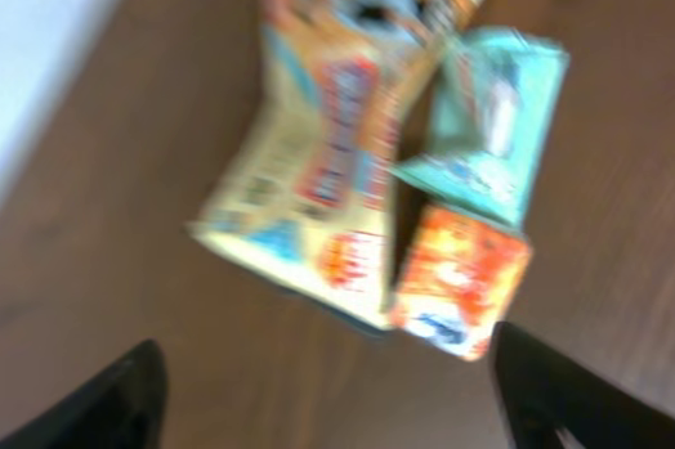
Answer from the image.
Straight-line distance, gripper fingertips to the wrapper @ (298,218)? 0.154 m away.
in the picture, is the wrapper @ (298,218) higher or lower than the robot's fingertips In the picture, the wrapper @ (298,218) appears higher than the robot's fingertips.
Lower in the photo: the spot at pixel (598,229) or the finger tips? In the photo, the finger tips appear lower than the spot at pixel (598,229).
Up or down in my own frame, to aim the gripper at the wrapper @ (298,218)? You'd move down.
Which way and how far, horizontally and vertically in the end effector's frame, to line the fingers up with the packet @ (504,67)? Move 0.104 m to the right and 0.050 m up.
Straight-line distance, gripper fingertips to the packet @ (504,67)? 0.212 m away.
